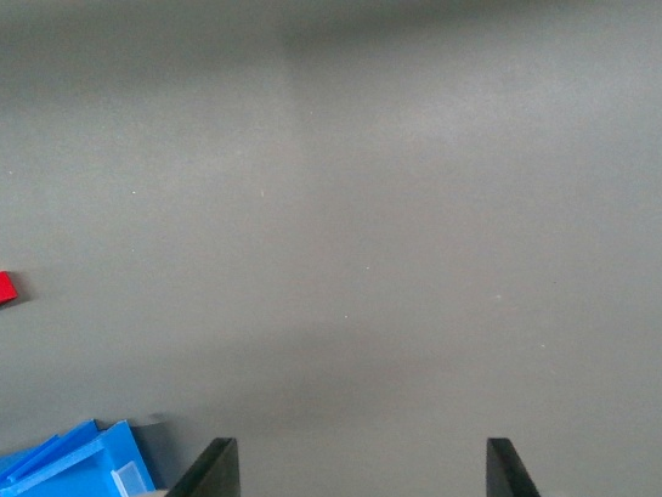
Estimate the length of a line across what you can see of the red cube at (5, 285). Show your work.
Real span ≈ 4.0 cm
Opposite edges: (5, 271), (5, 303)
Apparent span = 303 − 271 = 32 px
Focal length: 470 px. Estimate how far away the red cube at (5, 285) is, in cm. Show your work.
Depth = focal length × real span ÷ apparent span = 470 × 4.0 ÷ 32 = 58.8 cm
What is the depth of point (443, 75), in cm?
52.1
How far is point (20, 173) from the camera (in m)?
0.555
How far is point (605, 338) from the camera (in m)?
0.587
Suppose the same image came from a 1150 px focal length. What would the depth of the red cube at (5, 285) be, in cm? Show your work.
Depth = focal length × real span ÷ apparent span = 1150 × 4.0 ÷ 32 = 143.8 cm
